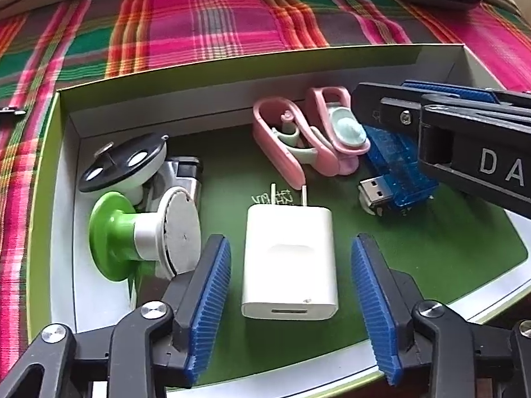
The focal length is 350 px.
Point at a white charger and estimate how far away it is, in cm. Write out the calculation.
Position in the image: (290, 262)
Edge pixels: (245, 251), (334, 253)
Span in pixels = sqrt((334 - 245)^2 + (253 - 251)^2) = 89 px
Real span ≈ 3.2 cm
Depth = focal length * real span / span in pixels = 350 * 3.2 / 89 = 12.6 cm
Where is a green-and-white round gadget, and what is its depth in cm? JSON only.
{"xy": [128, 242], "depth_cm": 10.5}
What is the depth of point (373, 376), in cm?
8.0
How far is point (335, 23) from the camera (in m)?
0.265
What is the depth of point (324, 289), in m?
0.110
